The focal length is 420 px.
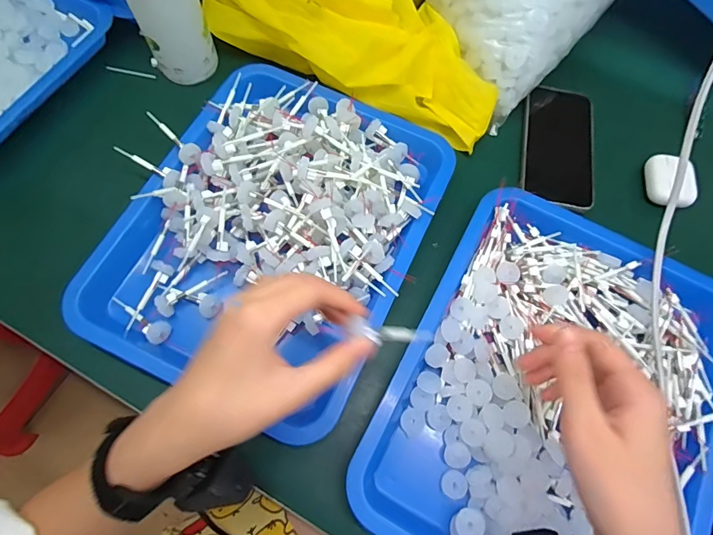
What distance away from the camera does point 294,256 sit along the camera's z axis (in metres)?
0.378

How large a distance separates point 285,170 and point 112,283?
0.637 feet

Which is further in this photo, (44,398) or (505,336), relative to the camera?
(44,398)

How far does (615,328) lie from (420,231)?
0.635ft

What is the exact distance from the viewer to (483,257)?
391mm

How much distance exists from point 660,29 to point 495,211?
40.3 cm

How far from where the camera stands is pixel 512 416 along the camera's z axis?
348mm

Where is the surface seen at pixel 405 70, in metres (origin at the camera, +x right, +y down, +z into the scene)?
(0.053, -0.212, 0.448)

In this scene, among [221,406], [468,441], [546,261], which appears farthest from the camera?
[546,261]

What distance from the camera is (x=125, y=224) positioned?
1.279 feet

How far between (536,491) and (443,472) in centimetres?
7.1

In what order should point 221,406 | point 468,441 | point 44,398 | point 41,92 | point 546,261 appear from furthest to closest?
point 44,398 → point 41,92 → point 546,261 → point 468,441 → point 221,406

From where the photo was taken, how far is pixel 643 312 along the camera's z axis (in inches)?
14.96

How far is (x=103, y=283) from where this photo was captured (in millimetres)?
382

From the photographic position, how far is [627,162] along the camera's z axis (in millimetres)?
468

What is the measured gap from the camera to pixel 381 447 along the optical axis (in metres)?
0.340

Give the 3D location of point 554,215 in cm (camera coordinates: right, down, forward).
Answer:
(19.5, -5.1, 40.9)

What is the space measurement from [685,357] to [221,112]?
49.7 cm

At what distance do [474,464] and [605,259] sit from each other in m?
0.227

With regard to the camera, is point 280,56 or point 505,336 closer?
point 505,336

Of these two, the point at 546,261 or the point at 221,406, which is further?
the point at 546,261

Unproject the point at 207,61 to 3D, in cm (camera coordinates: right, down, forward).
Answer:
(-16.9, -23.3, 46.9)

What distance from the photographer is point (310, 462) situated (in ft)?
1.142
